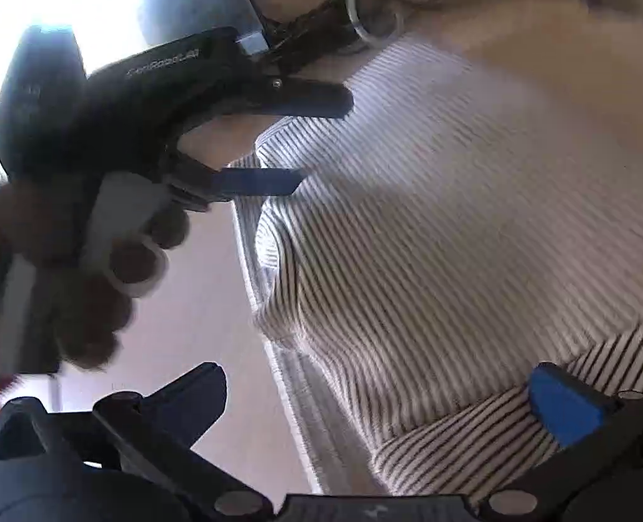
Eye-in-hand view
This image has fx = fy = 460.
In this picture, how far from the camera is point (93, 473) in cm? 6.0 cm.
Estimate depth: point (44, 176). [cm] 17.1 cm.
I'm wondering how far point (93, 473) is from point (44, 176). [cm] 15.5 cm.
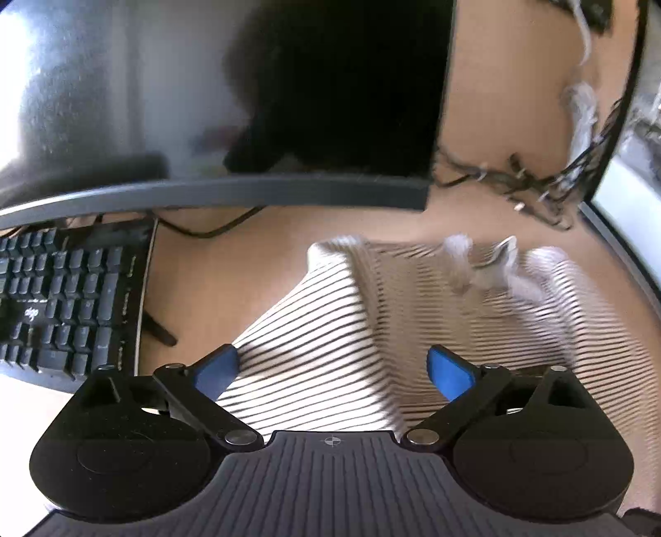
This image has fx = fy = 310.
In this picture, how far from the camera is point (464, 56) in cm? 28.2 cm.
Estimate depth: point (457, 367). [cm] 10.5 cm.
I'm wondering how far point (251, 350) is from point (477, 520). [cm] 11.6 cm.
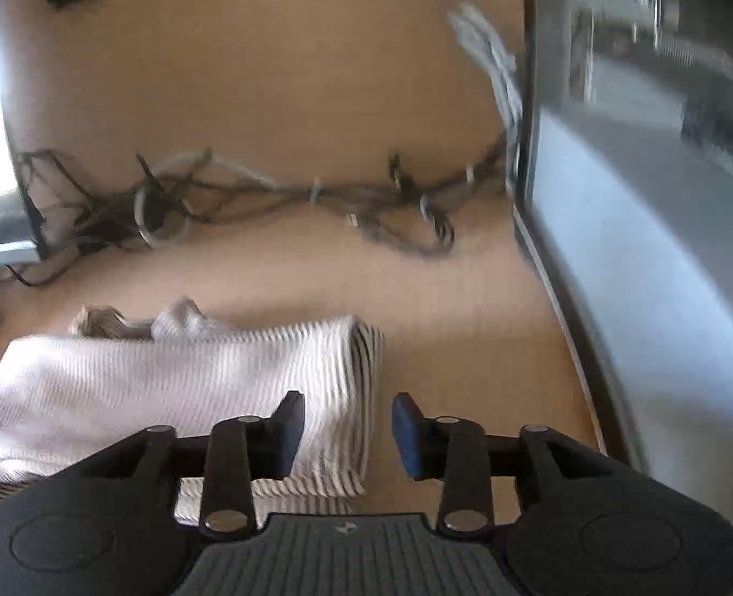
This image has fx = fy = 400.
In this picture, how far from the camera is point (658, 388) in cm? 14.3 cm.
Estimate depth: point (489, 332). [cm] 26.9 cm.
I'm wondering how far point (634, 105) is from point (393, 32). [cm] 22.7 cm.
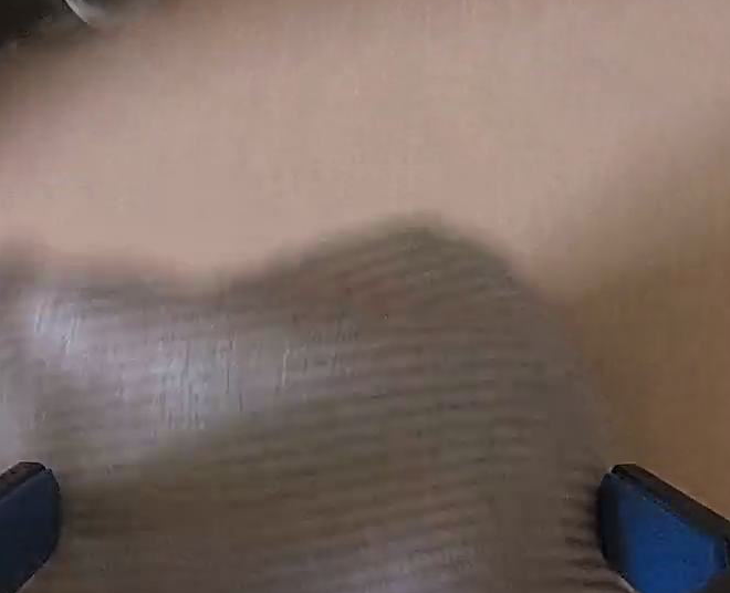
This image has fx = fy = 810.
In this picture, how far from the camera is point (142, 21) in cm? 41.4 cm.
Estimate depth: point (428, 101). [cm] 31.3 cm.
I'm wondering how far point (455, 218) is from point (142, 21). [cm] 23.4 cm.
